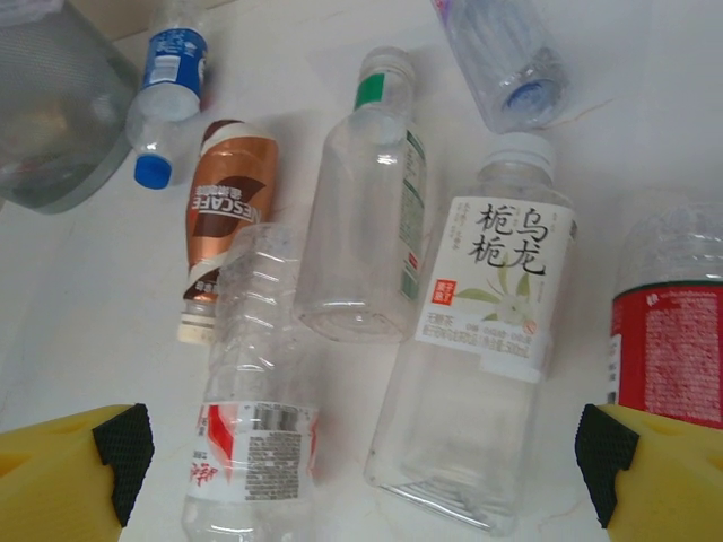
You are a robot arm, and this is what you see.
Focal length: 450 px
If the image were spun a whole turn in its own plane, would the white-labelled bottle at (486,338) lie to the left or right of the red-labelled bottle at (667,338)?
Left.
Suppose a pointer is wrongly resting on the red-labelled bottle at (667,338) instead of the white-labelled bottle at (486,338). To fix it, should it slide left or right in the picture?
Left.
